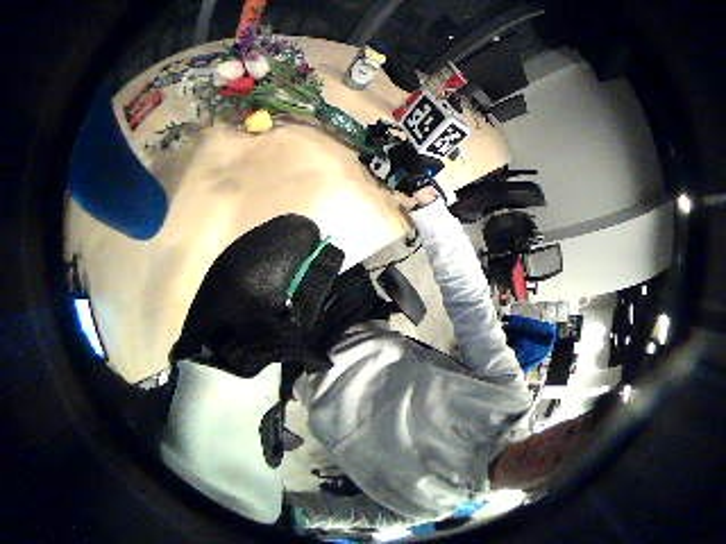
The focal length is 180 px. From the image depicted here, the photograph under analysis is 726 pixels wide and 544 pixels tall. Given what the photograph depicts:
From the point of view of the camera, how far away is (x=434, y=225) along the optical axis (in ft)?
1.292

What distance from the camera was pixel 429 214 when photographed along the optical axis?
396 mm
